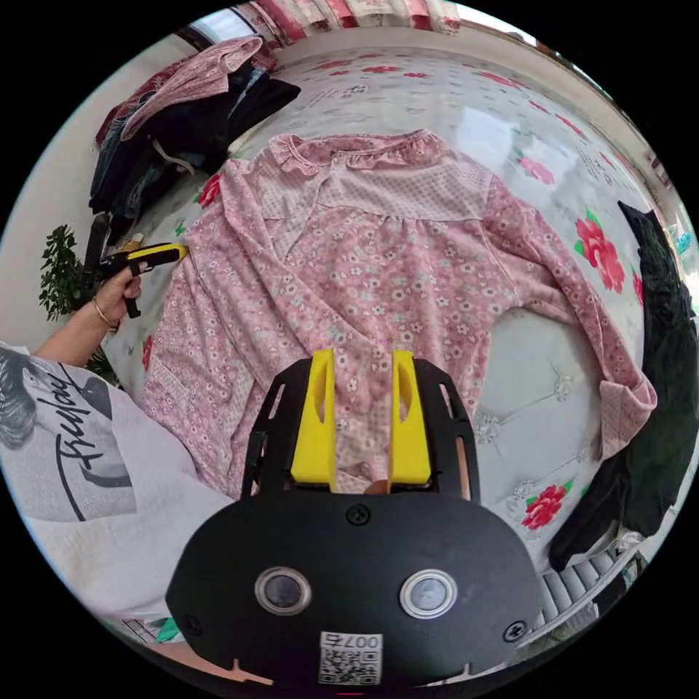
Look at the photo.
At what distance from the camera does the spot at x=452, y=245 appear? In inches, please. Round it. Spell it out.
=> seven inches
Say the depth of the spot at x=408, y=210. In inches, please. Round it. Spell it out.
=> eight inches
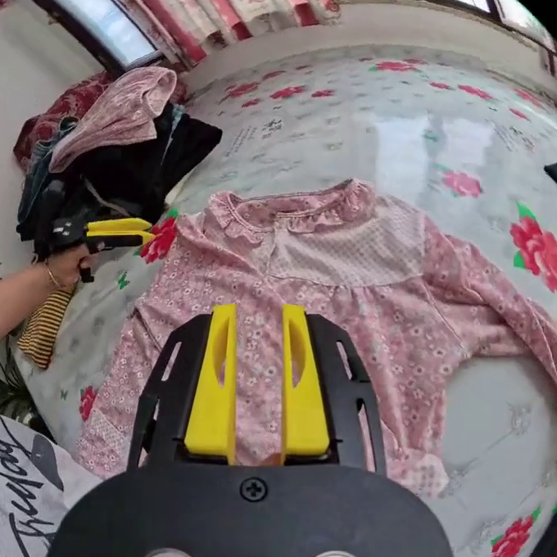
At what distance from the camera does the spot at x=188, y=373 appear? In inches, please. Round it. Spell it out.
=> three inches
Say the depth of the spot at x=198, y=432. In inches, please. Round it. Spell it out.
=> two inches
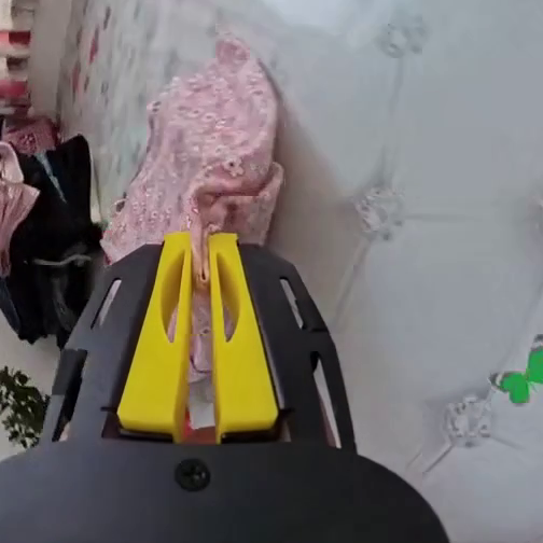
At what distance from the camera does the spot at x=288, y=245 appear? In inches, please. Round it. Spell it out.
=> ten inches
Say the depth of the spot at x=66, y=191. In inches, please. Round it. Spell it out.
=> twenty-six inches
